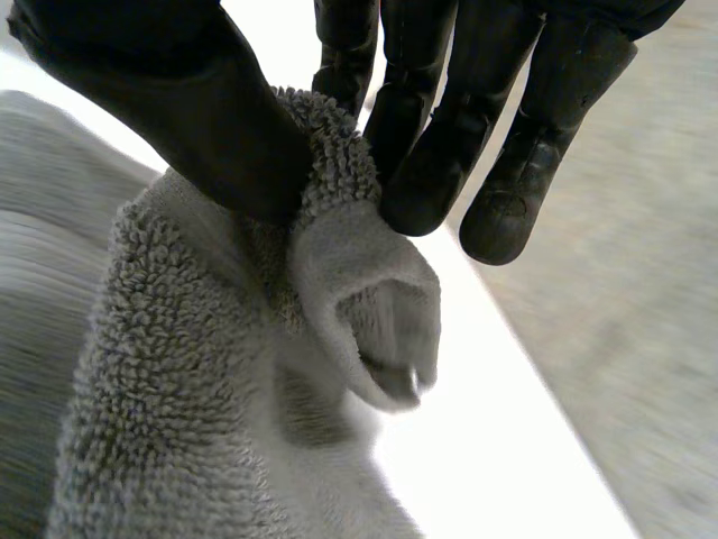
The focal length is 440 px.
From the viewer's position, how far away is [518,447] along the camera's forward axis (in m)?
0.430

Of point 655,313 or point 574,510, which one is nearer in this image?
point 574,510

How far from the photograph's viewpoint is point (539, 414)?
0.515m

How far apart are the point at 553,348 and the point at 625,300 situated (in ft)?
0.356

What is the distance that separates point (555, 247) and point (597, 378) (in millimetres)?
180

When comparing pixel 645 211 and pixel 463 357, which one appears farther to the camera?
pixel 645 211

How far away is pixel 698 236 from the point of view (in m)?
0.510

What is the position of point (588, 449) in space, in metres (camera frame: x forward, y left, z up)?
(0.548, -0.292, -0.230)

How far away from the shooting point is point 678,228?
524 millimetres

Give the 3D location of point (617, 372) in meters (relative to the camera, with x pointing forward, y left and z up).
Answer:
(0.542, -0.325, -0.132)

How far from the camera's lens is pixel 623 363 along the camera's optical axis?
0.540 m

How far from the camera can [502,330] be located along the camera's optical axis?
0.606 meters

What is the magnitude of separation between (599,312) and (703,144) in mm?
232

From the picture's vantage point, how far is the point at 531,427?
18.77 inches

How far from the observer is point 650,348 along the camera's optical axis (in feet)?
1.721

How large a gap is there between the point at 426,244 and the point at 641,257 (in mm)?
265
